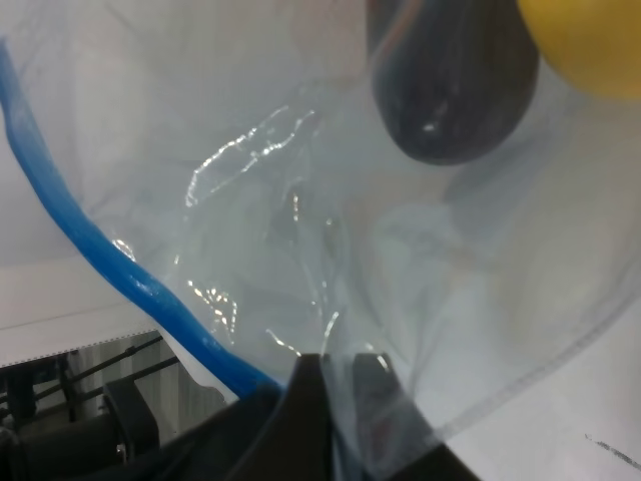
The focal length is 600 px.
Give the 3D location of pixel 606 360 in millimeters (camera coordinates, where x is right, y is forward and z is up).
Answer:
(106, 223, -43)

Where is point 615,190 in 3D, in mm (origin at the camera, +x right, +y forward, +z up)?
(99, 203, 18)

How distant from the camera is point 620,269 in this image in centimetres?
20.8

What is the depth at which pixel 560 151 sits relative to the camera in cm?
21.3

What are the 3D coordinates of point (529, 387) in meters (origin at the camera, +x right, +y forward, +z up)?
(0.086, 0.249, -0.059)

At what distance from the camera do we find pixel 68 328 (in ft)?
4.540

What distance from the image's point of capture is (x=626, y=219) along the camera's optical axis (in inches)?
7.95

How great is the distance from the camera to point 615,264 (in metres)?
0.208

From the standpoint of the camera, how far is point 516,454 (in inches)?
10.32

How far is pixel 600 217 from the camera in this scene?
208 millimetres

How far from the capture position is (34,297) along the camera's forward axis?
4.373 feet

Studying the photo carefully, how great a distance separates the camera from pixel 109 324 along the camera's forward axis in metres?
1.427
